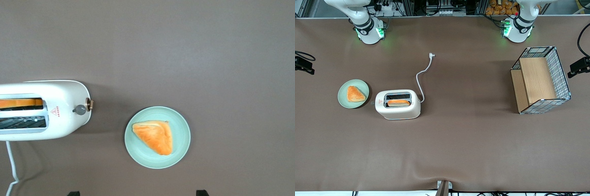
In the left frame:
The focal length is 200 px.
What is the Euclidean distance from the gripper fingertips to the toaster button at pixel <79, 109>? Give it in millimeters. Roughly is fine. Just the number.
339

